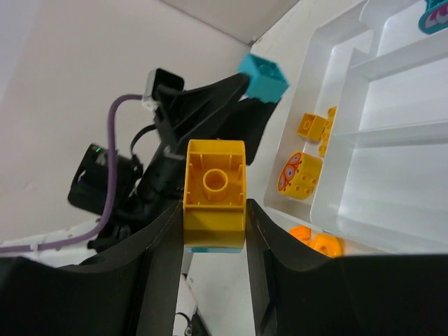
Q: What's the physical length of the yellow-orange lego located at 215,173 (centimeters)? A rough figure will do.
A: About 6 centimetres.
Q: The yellow-orange lego located at 215,173 width (centimeters)? A rough figure will do.
A: About 3 centimetres.
